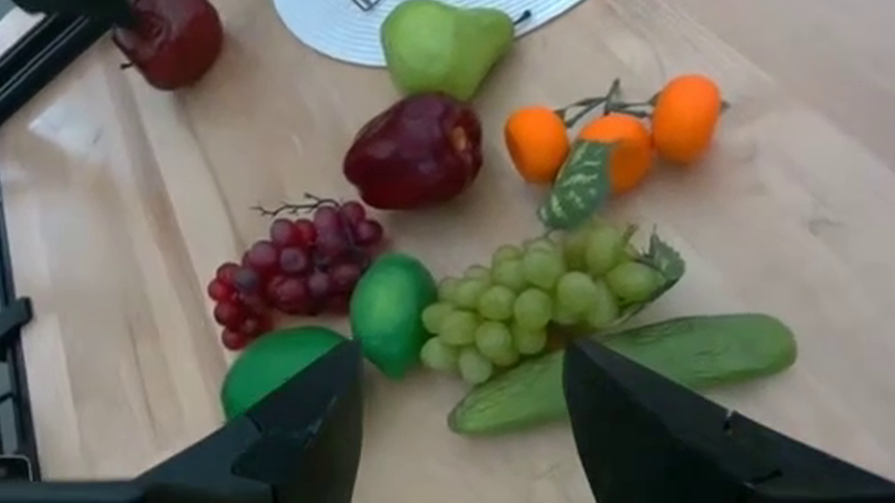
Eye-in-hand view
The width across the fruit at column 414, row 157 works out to 8.1 cm.
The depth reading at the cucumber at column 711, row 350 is 25.1 cm.
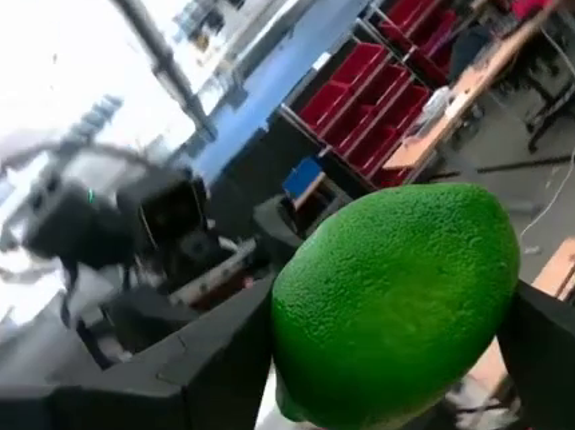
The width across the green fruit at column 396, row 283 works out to 4.9 cm.
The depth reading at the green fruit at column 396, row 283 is 8.8 cm.
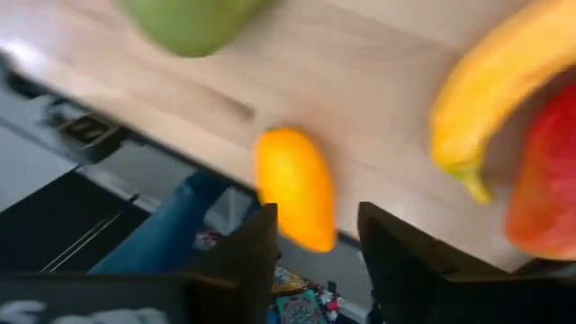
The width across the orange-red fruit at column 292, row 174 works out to 5.9 cm.
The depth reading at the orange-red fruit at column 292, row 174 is 20.7 cm.
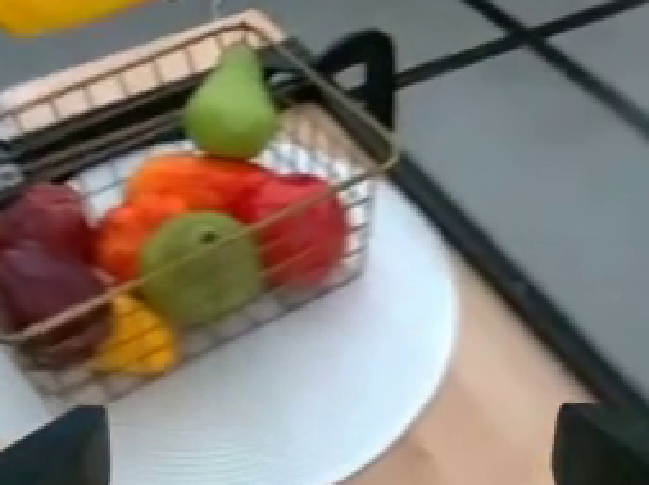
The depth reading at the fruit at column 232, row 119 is 60.9 cm.
